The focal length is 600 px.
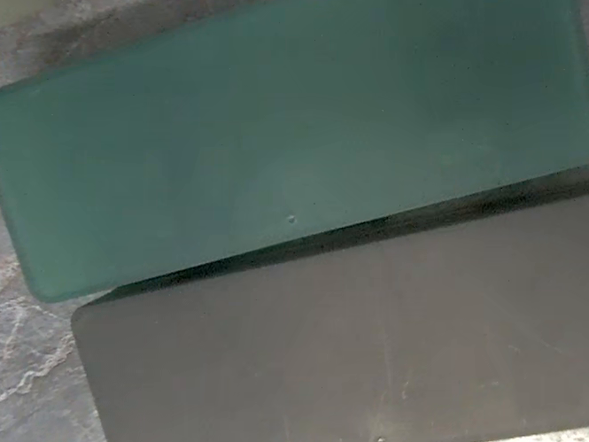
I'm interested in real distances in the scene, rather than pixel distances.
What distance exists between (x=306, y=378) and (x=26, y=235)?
0.329ft

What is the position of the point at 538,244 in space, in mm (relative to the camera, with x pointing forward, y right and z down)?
(160, 70, 6)

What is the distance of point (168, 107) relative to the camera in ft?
0.65

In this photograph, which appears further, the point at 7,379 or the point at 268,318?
the point at 7,379

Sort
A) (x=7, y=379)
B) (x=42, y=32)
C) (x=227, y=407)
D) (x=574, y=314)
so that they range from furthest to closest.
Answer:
1. (x=7, y=379)
2. (x=42, y=32)
3. (x=227, y=407)
4. (x=574, y=314)

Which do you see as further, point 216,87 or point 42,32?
point 42,32

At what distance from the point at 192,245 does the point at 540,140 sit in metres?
0.11

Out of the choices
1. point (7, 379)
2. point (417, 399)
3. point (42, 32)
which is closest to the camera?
point (417, 399)

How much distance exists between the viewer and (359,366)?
18.7 centimetres

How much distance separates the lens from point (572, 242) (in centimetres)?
15.7

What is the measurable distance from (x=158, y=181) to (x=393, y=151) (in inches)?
2.94

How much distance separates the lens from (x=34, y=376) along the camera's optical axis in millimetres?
268

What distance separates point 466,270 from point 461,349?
2.3 centimetres

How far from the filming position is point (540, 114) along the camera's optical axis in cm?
15.6

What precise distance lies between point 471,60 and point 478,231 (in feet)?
0.15

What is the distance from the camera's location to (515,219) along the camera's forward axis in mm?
162

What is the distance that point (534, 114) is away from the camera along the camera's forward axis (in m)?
0.16

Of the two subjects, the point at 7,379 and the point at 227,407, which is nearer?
the point at 227,407

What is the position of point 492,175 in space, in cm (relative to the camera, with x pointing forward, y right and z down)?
(16.3, 5.7, -1.2)

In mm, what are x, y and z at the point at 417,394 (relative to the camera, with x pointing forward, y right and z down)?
(181, 39, 51)

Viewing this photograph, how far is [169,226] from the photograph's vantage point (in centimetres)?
20.3

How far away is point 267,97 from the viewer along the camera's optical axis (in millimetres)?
185
